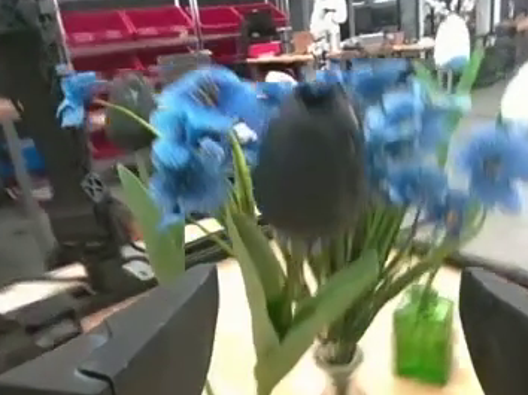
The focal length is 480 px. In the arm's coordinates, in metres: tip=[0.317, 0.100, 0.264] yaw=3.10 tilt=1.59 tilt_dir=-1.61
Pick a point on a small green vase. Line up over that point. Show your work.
Small green vase: pixel (425, 337)
Spot straight below the gripper: below the image
Offset right in the image ≈ 0.073 m
Offset up in the image ≈ 0.283 m
Image right, in the arm's axes = (cos(yaw), sin(yaw)) = (cos(3.10), sin(3.10)) = (-0.999, 0.042)
Image up, in the arm's axes = (-sin(yaw), cos(yaw)) = (-0.042, -0.999)
Move = offset right · image right + offset up · image up = 0.073 · (-0.999, 0.042) + 0.283 · (-0.042, -0.999) = (-0.085, -0.280) m
Target = tip + move = (0.317, 0.100) + (-0.085, -0.280) = (0.232, -0.180) m
Length of the move = √((-0.085)² + (-0.280)²) = 0.293 m
Lined up to begin with (within 0.02 m)? 0.293 ≥ 0.02, so no
